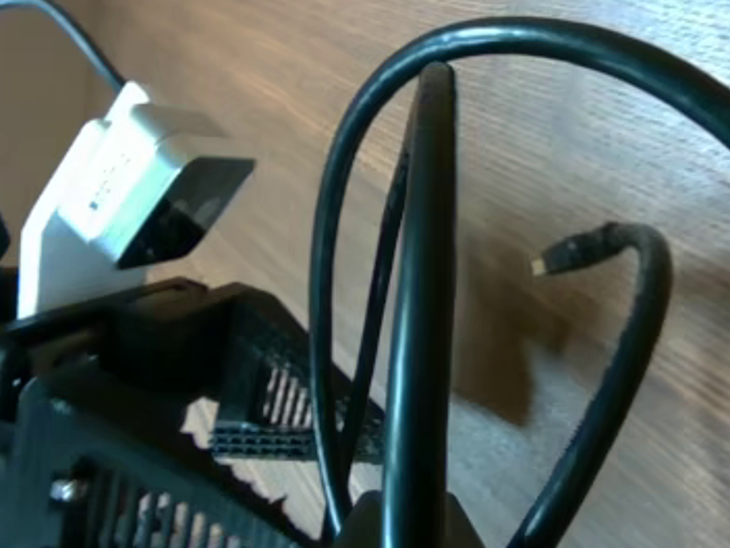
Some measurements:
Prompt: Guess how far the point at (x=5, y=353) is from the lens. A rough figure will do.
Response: 7 in.

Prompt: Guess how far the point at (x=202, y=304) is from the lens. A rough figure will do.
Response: 9 in.

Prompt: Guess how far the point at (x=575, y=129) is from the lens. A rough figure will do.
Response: 9 in.

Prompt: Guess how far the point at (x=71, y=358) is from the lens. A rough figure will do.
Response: 8 in.

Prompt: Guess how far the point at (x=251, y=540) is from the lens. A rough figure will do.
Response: 7 in.

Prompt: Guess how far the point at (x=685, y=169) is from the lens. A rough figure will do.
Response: 7 in.

